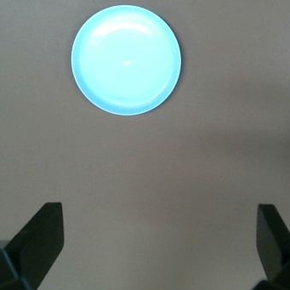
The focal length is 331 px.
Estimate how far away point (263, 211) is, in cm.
14.0
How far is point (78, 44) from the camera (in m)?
0.557
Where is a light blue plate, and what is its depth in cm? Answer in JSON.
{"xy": [127, 60], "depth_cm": 56.9}
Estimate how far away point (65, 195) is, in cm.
61.4
